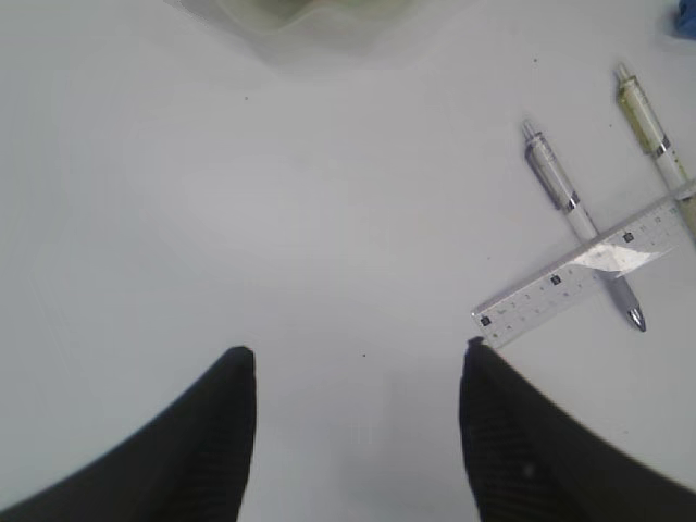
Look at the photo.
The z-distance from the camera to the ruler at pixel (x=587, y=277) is 33 cm.
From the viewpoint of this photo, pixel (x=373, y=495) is 33 cm away.
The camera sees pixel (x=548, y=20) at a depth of 34 cm.
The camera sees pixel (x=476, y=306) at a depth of 33 cm.
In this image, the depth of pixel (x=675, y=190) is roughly 33 cm.
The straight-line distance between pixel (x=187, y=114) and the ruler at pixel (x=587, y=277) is 27 cm.
